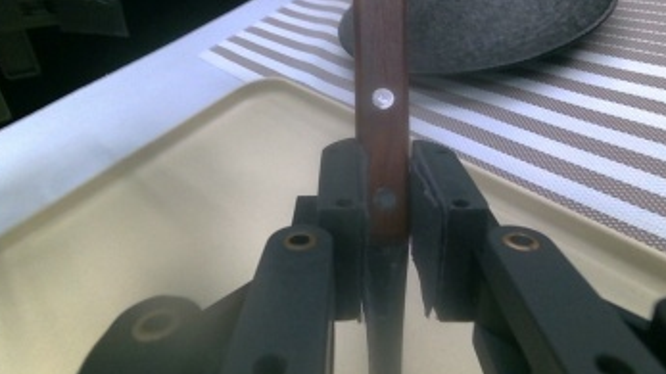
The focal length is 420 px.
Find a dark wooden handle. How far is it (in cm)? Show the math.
Location: (382, 27)
Edge pixels: (355, 81), (407, 81)
Size in pixels = 407 − 355 = 52 px
True size ≈ 1.1 cm
Depth = focal length × true size / size in pixels = 420 × 1.1 / 52 = 8.9 cm
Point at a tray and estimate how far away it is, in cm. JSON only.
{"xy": [160, 231], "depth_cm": 24.8}
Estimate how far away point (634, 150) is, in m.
0.21
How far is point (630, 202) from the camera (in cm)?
18.8
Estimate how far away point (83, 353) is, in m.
0.20
